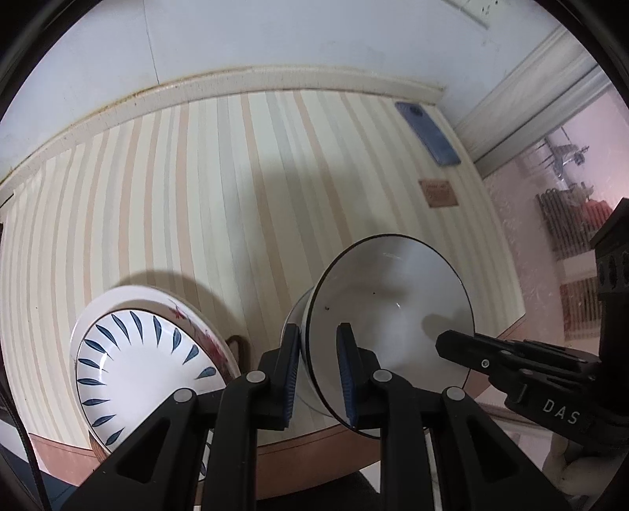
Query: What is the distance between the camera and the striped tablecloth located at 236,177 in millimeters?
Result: 251
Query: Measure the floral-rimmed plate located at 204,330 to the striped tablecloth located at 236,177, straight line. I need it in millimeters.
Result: 170
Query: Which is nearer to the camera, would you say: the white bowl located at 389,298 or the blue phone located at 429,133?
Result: white bowl
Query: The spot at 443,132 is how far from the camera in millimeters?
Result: 369
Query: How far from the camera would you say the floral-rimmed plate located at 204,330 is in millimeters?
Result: 175
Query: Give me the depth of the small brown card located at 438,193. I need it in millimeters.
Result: 320
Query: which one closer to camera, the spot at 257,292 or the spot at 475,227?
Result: spot at 257,292
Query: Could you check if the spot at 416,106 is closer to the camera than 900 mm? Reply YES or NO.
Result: YES
